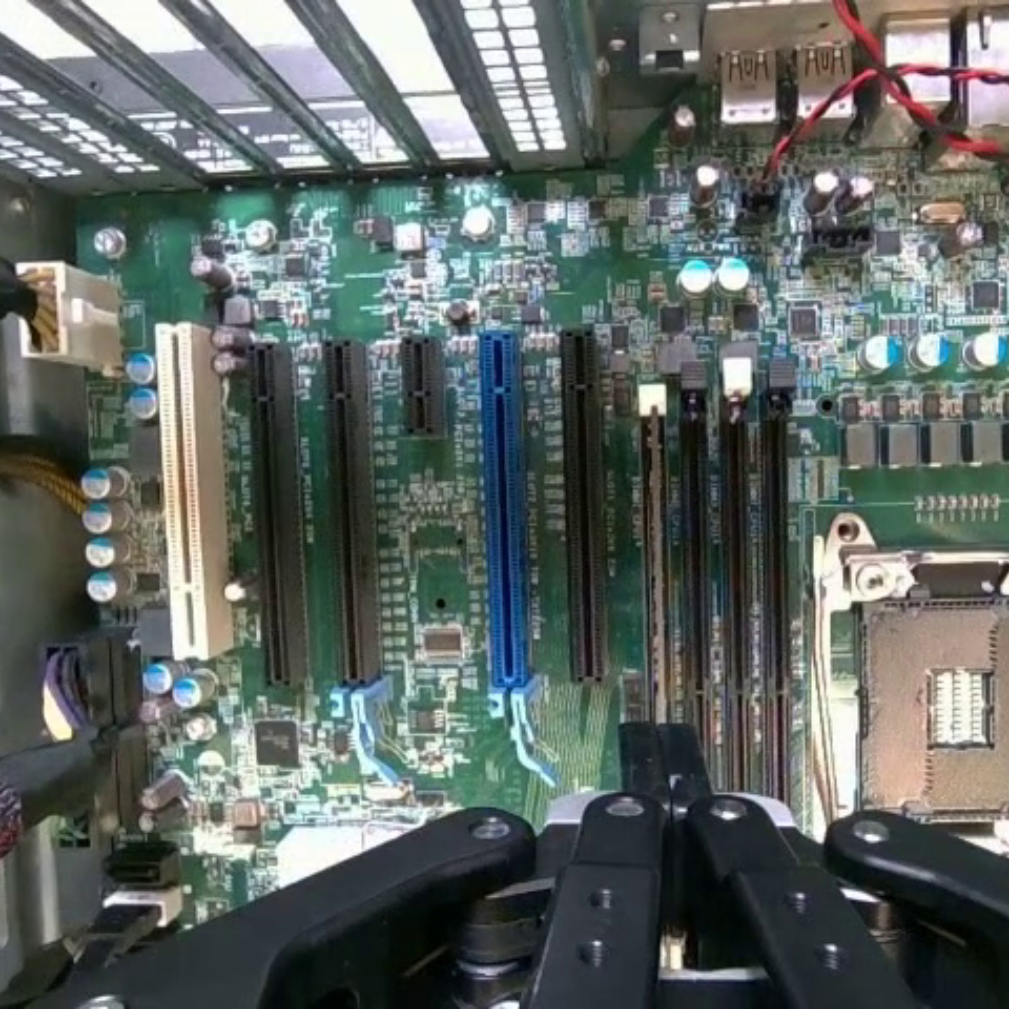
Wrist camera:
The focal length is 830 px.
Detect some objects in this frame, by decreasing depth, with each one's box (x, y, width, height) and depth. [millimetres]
1. silver capacitor: [139, 769, 52, 42]; 225 mm
2. silver capacitor: [86, 568, 51, 37]; 217 mm
3. black PCIe slot: [679, 380, 38, 373]; 216 mm
4. silver capacitor: [80, 465, 50, 35]; 216 mm
5. silver capacitor: [82, 500, 53, 36]; 216 mm
6. black PCIe slot: [250, 343, 59, 342]; 216 mm
7. silver capacitor: [189, 256, 46, 36]; 213 mm
8. blue PCIe slot: [479, 330, 51, 359]; 210 mm
9. black PCIe slot: [324, 341, 59, 344]; 210 mm
10. black PCIe slot: [719, 401, 38, 389]; 209 mm
11. black RAM slot: [561, 328, 47, 355]; 209 mm
12. white PCI slot: [156, 324, 79, 336]; 207 mm
13. white power connector: [17, 261, 105, 113]; 206 mm
14. black PCIe slot: [639, 410, 42, 311]; 199 mm
15. silver capacitor: [803, 170, 40, 47]; 199 mm
16. black PCIe slot: [761, 362, 34, 441]; 195 mm

